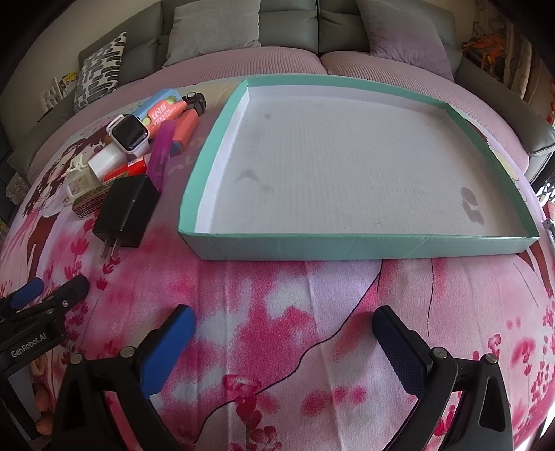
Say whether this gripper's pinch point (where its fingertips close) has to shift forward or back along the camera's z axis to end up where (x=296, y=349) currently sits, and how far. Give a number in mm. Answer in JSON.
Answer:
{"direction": "back", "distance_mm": 33}

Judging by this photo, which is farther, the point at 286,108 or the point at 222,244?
the point at 286,108

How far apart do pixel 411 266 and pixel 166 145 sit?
0.22 m

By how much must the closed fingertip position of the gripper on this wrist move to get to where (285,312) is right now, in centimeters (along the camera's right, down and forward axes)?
(0.1, -0.2, -2.2)

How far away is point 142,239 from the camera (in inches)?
5.37

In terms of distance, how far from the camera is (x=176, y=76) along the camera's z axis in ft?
1.32

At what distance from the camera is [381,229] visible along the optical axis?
0.419 feet

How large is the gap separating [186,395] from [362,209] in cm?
15.5

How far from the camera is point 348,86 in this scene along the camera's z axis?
8.18 inches

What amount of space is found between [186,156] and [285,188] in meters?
0.12

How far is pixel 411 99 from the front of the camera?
0.20 meters

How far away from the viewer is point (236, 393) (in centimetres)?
8.4

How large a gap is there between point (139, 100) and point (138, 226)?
49.1 cm

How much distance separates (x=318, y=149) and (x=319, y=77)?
0.436ft

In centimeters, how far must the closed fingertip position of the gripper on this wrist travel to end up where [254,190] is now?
8.1

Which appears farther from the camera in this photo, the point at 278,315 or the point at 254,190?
the point at 254,190

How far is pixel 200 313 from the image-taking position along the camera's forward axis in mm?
108

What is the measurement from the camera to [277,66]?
1.224ft

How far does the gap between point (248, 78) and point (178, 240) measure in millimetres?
219

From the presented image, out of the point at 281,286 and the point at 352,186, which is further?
the point at 352,186

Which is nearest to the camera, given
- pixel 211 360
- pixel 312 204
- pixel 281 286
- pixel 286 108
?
pixel 211 360

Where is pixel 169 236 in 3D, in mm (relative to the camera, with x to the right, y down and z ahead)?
(-79, -6, 136)

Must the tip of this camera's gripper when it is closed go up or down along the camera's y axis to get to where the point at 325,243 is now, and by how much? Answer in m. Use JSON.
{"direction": "up", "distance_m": 0.037}

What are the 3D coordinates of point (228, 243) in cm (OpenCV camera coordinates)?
(-2.6, -0.1, 10.3)

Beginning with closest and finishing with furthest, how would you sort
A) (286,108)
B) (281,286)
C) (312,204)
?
(281,286) < (312,204) < (286,108)

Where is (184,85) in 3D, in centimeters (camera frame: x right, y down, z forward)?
(-22.2, -36.6, 35.0)

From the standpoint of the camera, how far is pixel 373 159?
0.16 meters
